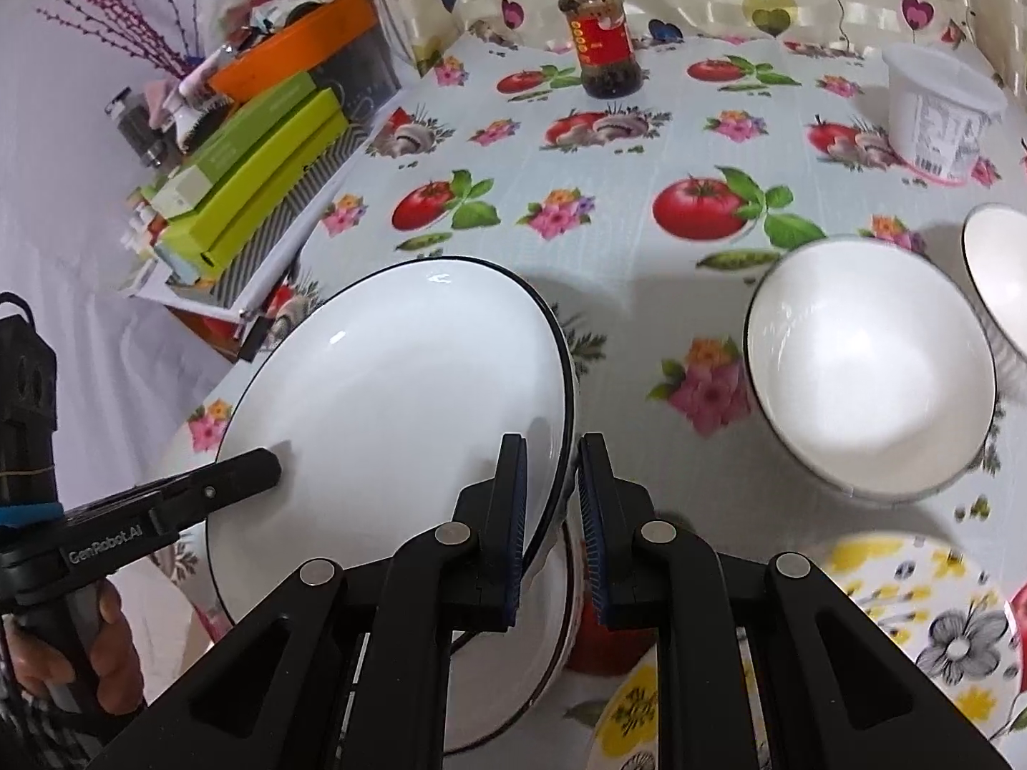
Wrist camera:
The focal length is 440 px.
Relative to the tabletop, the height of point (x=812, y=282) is 5.1cm.
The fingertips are 8.3cm off the tabletop.
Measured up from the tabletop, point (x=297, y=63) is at 15.2cm.
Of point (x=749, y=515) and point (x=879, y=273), point (x=749, y=515) is lower.
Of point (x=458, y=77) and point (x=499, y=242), point (x=458, y=77) is higher.
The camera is 20.5cm above the tabletop.
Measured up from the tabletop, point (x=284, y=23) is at 21.8cm.
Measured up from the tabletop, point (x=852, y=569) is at 3.9cm.
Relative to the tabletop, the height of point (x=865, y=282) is 4.8cm.
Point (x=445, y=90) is 2.5cm above the tabletop.
